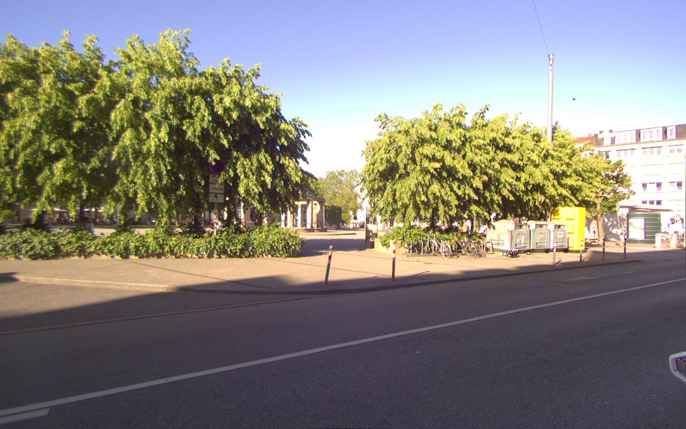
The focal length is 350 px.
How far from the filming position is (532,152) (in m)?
17.9

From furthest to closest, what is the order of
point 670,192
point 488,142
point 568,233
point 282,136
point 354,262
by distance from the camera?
point 670,192, point 568,233, point 488,142, point 282,136, point 354,262

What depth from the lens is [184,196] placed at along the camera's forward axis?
523 inches

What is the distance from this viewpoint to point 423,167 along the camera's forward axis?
53.2ft

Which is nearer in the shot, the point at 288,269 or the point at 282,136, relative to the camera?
the point at 288,269

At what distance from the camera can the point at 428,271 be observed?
10738mm

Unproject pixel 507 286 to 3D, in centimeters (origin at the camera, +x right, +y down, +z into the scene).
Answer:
(392, 163, 854)

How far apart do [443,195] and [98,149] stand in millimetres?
12896

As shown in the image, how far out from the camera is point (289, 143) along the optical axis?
14.7 meters

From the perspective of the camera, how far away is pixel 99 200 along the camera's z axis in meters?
12.8

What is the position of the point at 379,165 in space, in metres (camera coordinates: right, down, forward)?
(1.52, -2.22, 15.88)

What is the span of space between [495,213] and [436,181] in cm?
604

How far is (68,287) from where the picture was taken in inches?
314

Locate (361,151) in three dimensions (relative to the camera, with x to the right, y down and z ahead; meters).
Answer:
(0.81, -3.33, 18.60)

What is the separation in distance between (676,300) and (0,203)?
18378mm

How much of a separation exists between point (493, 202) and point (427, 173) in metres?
4.83

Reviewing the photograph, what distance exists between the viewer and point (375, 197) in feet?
56.8

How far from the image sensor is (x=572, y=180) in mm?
19795

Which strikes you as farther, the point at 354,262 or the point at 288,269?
the point at 354,262

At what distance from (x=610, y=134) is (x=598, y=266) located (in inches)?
2966

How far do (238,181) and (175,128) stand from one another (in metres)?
2.85

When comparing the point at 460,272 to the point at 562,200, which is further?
the point at 562,200

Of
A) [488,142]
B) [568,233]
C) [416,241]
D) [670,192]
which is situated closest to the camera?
[416,241]
